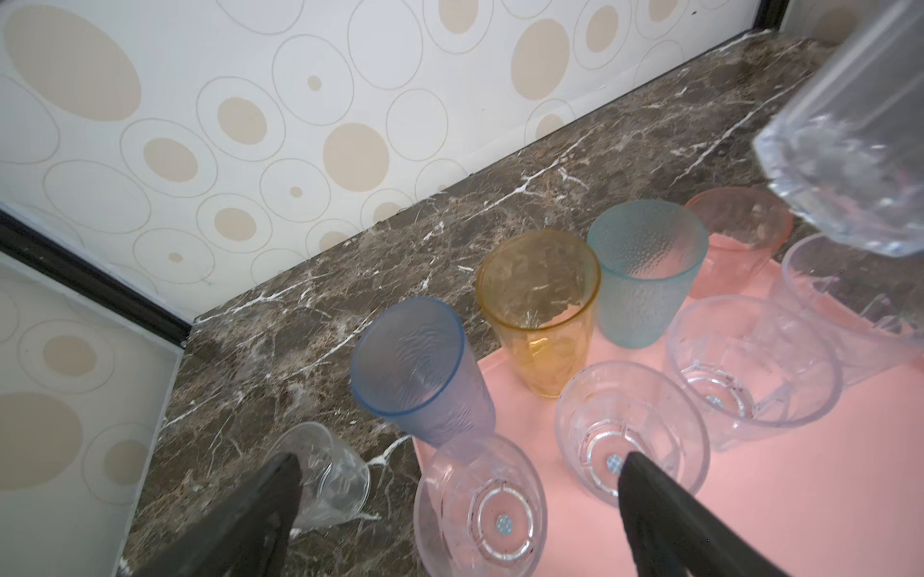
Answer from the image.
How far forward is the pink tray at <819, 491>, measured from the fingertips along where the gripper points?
7.4cm

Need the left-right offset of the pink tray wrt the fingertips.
Right: 24.6cm

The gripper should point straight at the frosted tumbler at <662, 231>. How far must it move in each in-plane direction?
Right: 16.5cm, then up: 1.0cm

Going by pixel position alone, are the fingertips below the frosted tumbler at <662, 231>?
Yes

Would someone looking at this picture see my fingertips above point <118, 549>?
Yes

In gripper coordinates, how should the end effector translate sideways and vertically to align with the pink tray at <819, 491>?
Right: 24.6cm, then down: 12.5cm

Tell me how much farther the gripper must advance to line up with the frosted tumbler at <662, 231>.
18.7cm

